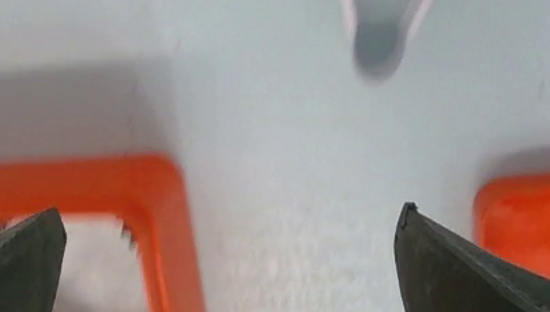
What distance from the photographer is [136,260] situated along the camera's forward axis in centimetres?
28.2

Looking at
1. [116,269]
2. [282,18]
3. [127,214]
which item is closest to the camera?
[127,214]

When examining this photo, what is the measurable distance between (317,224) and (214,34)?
9.8 cm

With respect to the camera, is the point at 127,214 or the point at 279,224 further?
the point at 279,224

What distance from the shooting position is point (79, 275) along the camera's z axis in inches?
11.39

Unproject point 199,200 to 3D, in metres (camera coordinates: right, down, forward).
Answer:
(-0.036, 0.021, 0.275)

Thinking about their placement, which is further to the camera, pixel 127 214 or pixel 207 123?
pixel 207 123

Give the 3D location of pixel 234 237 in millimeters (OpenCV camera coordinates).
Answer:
(-20, 39, 281)

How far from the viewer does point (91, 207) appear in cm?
22.0

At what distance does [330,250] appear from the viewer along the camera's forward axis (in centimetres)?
27.8

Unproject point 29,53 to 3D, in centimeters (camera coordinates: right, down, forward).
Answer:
(-11.1, -4.6, 25.6)

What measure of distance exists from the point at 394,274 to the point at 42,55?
190 millimetres

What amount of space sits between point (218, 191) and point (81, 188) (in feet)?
0.211

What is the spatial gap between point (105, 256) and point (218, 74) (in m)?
0.108

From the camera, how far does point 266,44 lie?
0.807 ft

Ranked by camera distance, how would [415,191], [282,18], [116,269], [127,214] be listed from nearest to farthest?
1. [127,214]
2. [282,18]
3. [415,191]
4. [116,269]

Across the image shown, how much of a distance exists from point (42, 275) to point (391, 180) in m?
0.169

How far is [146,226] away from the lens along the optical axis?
0.732 ft

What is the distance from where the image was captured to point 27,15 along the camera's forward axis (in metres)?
0.250

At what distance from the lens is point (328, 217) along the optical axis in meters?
0.272

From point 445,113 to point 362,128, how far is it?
0.034m

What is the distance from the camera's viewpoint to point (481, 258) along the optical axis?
11.3 cm

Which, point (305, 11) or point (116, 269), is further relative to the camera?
point (116, 269)
